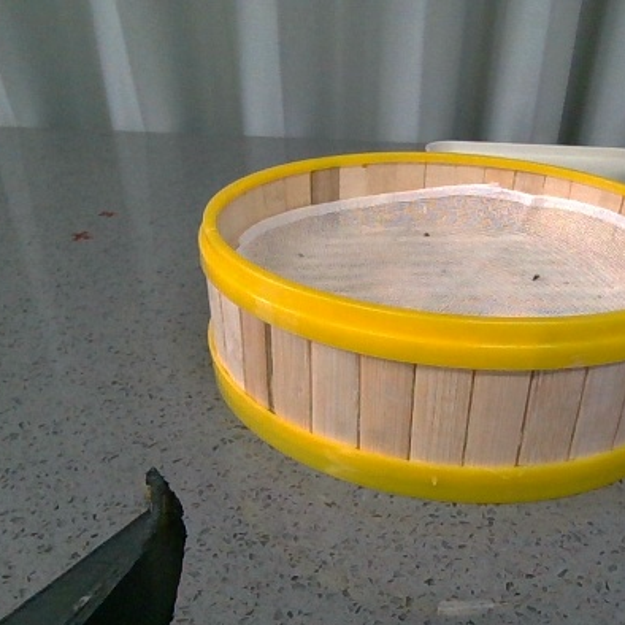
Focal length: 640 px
[request] Is the steamer basket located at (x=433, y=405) beyond where the jaws end up after a 20 centimetres advance along their pointing direction? Answer yes or no.
[reply] No
